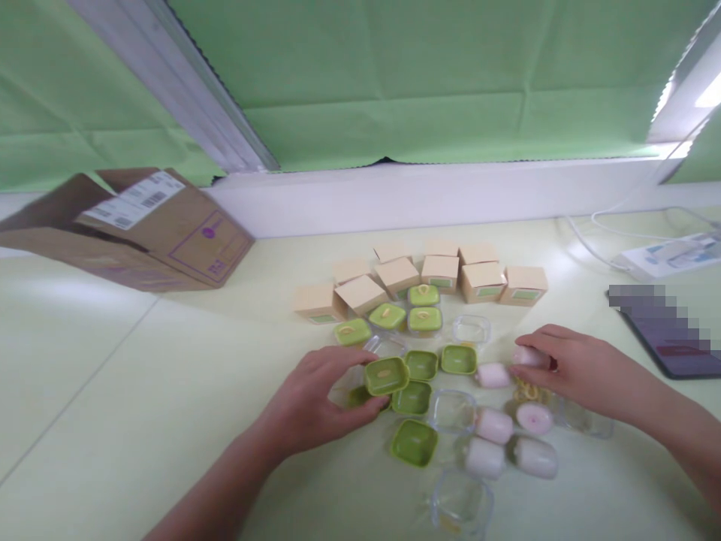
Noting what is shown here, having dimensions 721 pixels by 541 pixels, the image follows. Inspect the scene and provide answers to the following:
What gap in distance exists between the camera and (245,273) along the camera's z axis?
0.53m

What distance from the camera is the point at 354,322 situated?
32.7 cm

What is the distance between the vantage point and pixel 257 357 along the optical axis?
0.43 metres

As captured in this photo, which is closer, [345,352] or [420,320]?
[345,352]

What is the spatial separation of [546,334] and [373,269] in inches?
9.78

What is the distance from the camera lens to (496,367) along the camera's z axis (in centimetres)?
25.0

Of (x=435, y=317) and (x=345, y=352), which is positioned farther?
(x=435, y=317)

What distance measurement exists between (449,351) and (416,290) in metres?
0.12

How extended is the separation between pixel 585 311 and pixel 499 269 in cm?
15.8

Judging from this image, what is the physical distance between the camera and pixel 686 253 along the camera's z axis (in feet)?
0.84

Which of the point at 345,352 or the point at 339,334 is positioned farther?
the point at 339,334

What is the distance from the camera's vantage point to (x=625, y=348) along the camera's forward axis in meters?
0.24

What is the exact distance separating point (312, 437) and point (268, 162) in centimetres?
57.5

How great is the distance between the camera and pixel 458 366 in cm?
28.8

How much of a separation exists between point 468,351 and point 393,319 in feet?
0.38

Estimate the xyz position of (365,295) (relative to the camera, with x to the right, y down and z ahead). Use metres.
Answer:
(0.010, 0.045, 0.338)

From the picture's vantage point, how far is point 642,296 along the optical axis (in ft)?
0.84

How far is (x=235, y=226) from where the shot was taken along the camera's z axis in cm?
54.8

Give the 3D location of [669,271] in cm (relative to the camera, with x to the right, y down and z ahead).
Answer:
(46.2, 0.1, 26.4)

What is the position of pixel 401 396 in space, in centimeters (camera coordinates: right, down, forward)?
(4.9, 20.0, 28.6)

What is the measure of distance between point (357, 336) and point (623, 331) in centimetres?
35.9
